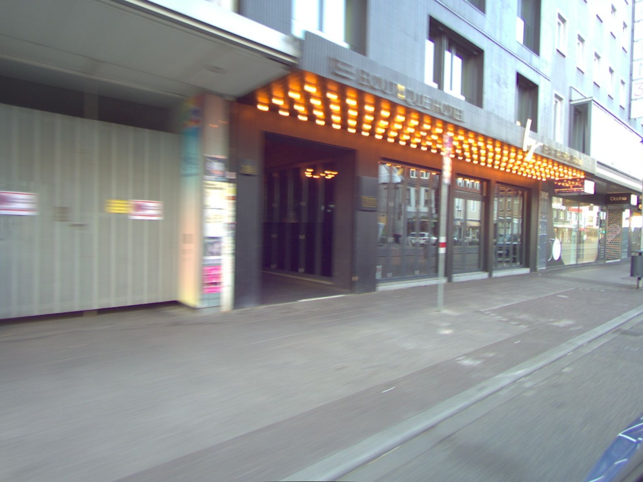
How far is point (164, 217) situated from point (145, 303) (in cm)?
146

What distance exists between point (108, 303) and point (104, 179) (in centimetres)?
184

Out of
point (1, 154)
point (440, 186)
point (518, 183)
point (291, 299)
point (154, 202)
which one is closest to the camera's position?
point (1, 154)

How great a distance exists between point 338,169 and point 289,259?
288cm

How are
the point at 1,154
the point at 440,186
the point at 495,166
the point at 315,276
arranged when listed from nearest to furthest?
the point at 1,154
the point at 315,276
the point at 440,186
the point at 495,166

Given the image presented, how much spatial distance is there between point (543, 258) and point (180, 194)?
14.1 metres

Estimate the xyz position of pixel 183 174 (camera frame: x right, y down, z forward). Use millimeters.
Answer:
(-2384, -1112, 6812)

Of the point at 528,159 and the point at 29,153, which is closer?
the point at 29,153

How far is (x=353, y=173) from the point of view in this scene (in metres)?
8.78

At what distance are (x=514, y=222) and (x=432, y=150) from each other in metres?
5.59

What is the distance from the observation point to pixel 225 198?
6.59 metres

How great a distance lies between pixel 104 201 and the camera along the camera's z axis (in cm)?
602

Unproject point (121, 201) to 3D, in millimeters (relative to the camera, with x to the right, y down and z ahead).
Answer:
(-3142, -592, 6187)

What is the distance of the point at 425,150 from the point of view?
401 inches

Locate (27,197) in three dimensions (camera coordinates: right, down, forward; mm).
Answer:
(-4065, -574, 5406)

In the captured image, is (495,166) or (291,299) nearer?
(291,299)

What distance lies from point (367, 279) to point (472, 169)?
5340mm

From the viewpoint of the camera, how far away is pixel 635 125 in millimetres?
20817

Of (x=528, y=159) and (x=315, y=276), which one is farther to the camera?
(x=528, y=159)

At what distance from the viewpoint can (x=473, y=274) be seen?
39.4 feet

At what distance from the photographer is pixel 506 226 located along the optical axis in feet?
45.2

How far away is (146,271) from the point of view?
21.3 ft

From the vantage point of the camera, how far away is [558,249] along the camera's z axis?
54.1ft
